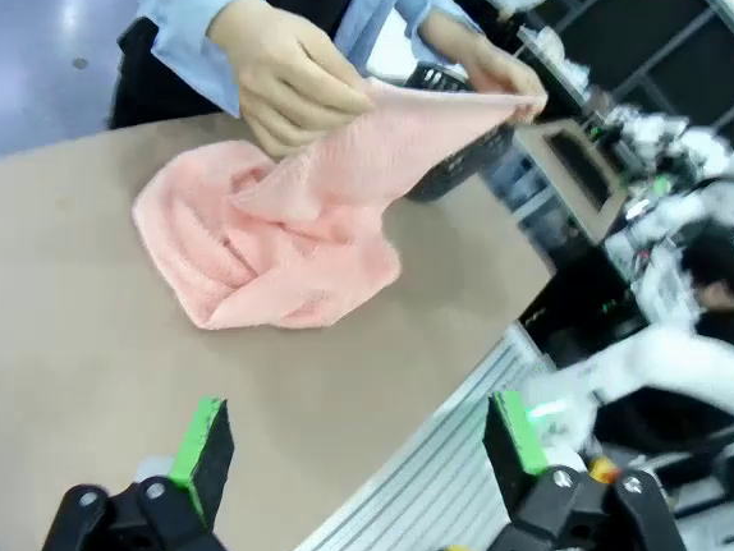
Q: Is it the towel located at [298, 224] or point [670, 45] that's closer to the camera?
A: towel located at [298, 224]
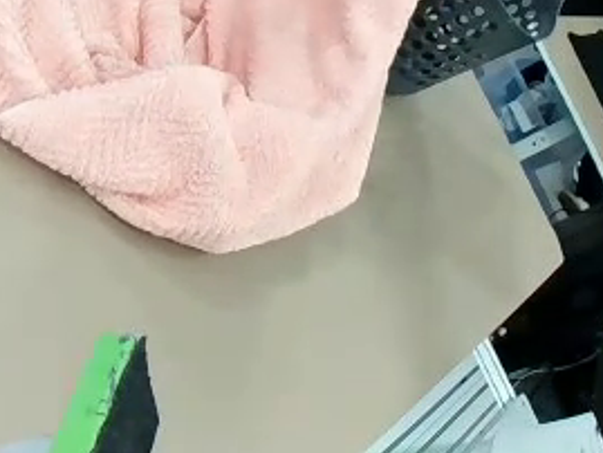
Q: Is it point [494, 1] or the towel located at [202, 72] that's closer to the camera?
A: towel located at [202, 72]
